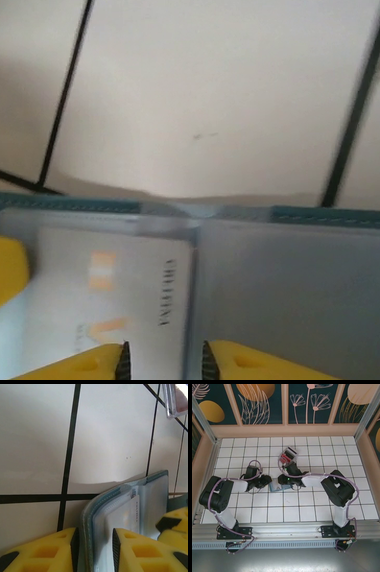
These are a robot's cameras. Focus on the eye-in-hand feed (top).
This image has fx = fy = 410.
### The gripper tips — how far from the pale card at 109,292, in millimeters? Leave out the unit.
34

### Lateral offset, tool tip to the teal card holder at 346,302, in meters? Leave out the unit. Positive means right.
0.041

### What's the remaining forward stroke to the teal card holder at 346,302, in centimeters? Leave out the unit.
0.8

